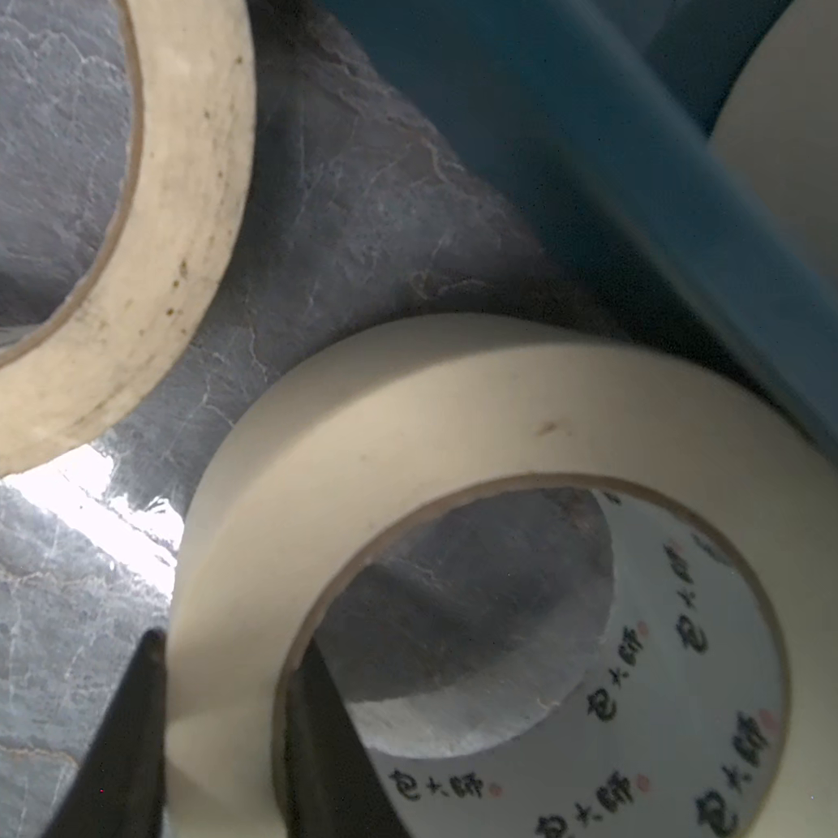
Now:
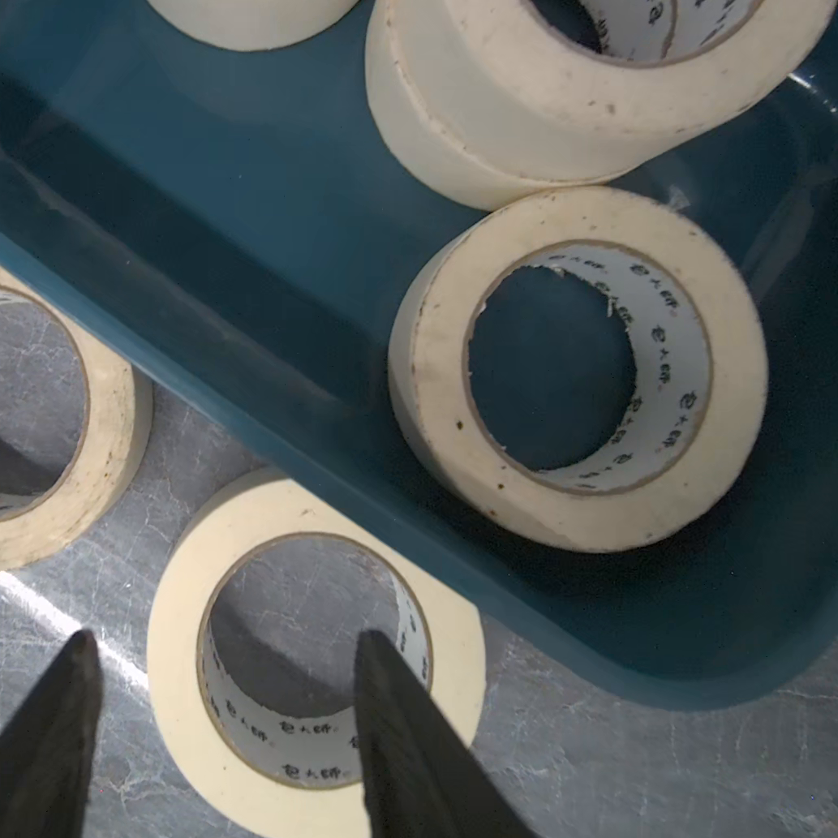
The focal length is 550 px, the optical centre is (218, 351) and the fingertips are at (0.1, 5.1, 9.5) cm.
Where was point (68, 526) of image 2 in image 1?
[77, 413]
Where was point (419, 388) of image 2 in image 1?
out of view
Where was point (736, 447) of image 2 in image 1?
out of view
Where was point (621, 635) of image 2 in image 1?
out of view
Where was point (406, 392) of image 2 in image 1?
out of view
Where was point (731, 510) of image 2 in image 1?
out of view
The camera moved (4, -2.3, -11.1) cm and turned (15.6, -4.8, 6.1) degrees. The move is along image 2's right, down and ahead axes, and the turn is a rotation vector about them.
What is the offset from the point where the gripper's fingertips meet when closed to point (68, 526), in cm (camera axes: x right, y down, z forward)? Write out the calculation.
Same point in image 1: (77, 413)
Lens distortion: small
With the camera's turn undone = (77, 413) rotated by (-15.6, 4.8, -6.1) degrees = (133, 584)
Shift in x = 133 - 68 = 65 px
Pixels from centre = 133 - 218 = -85 px
Depth = (focal length * move right - pixels from centre * move ahead) / shift = (550 * 4 - (-85) * (-11.1)) / 65 = (2200 - 943.5) / 65 = 1256.5 / 65 = 19.3 cm
Right of the camera ≈ -5.3 cm
Down from the camera ≈ 5.8 cm
Offset = (right, down, depth) - fingertips = (-5.3, 5.8, 19.3) - (0.1, 5.1, 9.5) = (-5.4, 0.7, 9.8) cm
Is that point where the fingertips would close? no
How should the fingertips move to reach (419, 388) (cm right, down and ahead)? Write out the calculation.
Same point in image 1: out of view, so can't triangulate
Depth by eye ≈ 18.8 cm
Right of the camera = (x - centre x) * depth / focal length = (419 - 218) * 18.8 / 550 = 6.9 cm
Down from the camera = (y - centre y) * depth / focal length = (388 - 351) * 18.8 / 550 = 1.3 cm
Offset = (right, down, depth) - fingertips = (6.9, 1.3, 18.8) - (0.1, 5.1, 9.5) = (6.8, -3.8, 9.3) cm
Is that point where the fingertips would close? no
